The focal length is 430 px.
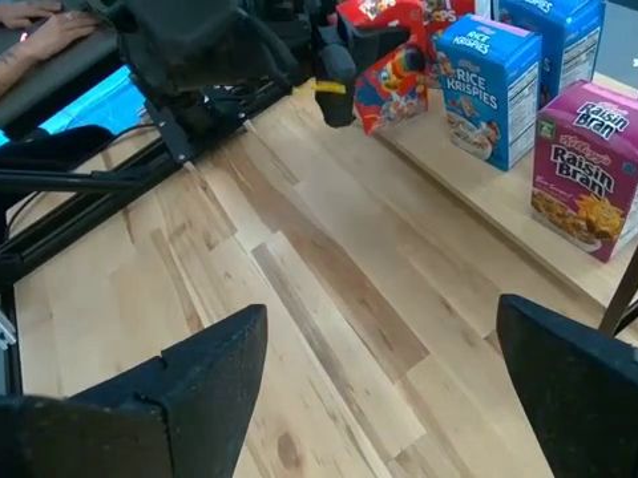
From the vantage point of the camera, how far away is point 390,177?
51.1 centimetres

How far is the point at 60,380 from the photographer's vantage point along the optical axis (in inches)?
20.07

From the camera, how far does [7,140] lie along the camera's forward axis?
83.4 centimetres

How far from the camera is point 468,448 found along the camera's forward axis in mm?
335

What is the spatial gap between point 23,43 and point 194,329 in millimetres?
713

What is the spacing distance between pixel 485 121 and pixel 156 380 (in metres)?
0.345

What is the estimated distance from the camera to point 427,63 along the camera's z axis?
0.382m

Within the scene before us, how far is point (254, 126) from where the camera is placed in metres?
0.650

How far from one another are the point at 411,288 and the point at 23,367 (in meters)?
0.481

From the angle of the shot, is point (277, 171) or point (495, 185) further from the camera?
point (277, 171)

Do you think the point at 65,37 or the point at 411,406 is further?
the point at 65,37

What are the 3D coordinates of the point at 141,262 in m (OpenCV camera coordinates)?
(-0.231, 0.030, 0.572)

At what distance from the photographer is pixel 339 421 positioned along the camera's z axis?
38.0 centimetres

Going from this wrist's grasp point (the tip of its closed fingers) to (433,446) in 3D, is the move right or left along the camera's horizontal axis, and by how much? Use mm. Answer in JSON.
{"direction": "right", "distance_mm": 78}

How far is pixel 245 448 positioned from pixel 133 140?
54.4cm

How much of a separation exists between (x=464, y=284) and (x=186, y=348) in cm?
37.1

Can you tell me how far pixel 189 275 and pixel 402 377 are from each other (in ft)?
0.943

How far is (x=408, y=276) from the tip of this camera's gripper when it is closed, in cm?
33.5

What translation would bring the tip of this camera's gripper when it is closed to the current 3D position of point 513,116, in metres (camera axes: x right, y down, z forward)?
(0.135, -0.114, 0.217)

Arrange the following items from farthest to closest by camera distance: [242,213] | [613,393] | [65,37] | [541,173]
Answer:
[65,37], [242,213], [541,173], [613,393]

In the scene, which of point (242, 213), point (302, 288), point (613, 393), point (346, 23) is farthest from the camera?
point (242, 213)

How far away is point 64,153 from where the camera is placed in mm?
783

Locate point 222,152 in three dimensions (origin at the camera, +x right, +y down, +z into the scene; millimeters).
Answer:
(-141, -129, 643)

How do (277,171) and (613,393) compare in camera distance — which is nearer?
(613,393)

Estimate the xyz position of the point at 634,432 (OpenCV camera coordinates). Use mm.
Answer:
(45, 28, 59)

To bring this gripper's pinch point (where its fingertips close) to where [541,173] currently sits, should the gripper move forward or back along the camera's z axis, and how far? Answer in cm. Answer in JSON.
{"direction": "forward", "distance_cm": 18.2}

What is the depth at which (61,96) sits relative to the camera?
0.833m
